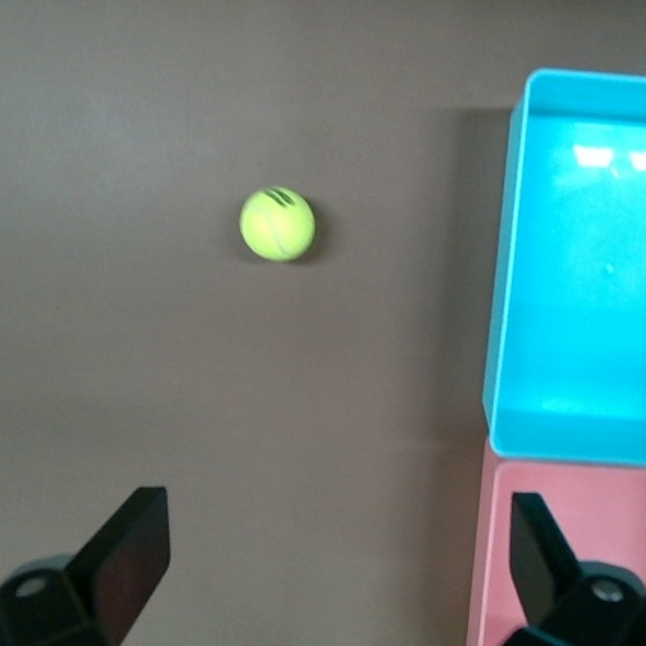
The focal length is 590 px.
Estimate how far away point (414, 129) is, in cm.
56.5
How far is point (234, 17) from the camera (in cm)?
55.5
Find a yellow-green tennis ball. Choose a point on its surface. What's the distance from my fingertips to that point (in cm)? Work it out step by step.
Where the fingertips would meet: at (344, 503), depth ≈ 16.4 cm
Yellow-green tennis ball: at (276, 221), depth ≈ 51.8 cm
Forward = object depth - fingertip depth = 51.8 - 16.4 = 35.4 cm
Right of the fingertips ≈ -8.3 cm
Down from the fingertips ≈ -12.1 cm
Straight-line distance = √(forward² + right² + down²) = √(35.4² + (-8.3)² + (-12.1)²) = 38.3 cm
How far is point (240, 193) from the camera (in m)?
0.573
